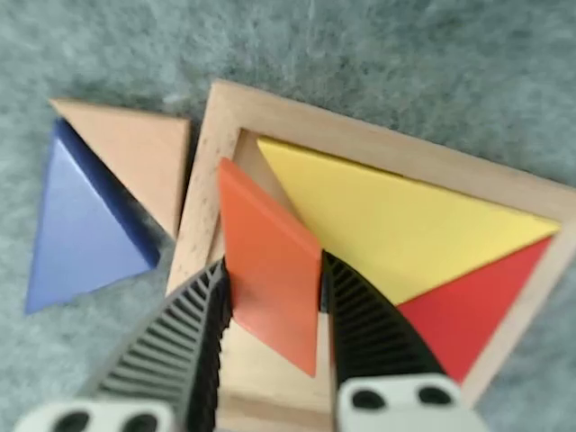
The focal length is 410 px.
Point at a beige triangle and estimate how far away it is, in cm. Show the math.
Position in the image: (136, 153)
Edges: (112, 170), (170, 117)
Span in the image = √((170 − 112)² + (170 − 117)²) = 79 px
Physical span ≈ 2.2 cm
Distance from the camera = focal length × physical span / span in the image = 410 × 2.2 / 79 = 11.4 cm
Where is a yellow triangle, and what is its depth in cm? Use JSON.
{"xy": [387, 226], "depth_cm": 11.9}
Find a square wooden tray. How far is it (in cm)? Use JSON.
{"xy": [360, 135], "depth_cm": 10.6}
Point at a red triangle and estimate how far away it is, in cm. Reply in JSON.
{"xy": [459, 307], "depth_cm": 13.2}
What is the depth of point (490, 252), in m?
0.12
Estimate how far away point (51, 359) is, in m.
0.14
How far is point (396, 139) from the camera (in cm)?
10.7
